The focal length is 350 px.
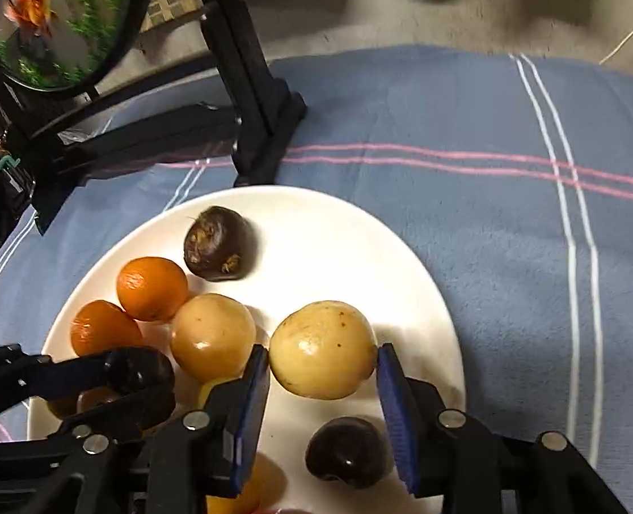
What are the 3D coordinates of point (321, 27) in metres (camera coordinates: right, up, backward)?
(0.009, 0.597, -0.764)

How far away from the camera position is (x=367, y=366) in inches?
4.48

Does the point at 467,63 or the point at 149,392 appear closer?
the point at 149,392

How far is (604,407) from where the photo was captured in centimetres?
10.1

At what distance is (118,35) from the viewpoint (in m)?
0.213

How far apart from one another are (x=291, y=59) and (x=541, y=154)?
349 mm

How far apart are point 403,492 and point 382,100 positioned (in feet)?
0.941

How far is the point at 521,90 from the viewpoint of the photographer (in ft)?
0.768

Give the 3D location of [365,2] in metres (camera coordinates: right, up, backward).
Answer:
(0.113, 0.616, -0.671)

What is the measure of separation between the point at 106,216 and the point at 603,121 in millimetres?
459

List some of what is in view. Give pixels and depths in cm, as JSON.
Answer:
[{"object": "pale yellow fruit", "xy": [323, 349], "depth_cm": 10.9}, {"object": "white plate", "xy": [386, 264], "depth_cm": 15.9}, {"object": "dark cherry-like fruit", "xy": [346, 451], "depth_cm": 11.4}, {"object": "black stand", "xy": [252, 122], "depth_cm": 24.6}, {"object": "blue striped cloth", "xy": [584, 264], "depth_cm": 14.1}]

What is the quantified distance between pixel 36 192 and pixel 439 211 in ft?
1.573

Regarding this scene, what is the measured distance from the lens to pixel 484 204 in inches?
7.19

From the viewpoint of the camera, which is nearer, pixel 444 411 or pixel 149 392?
pixel 444 411

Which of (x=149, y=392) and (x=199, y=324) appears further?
(x=199, y=324)

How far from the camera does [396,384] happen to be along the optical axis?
0.310ft

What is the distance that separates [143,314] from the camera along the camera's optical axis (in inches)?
7.17

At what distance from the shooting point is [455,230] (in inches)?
7.08
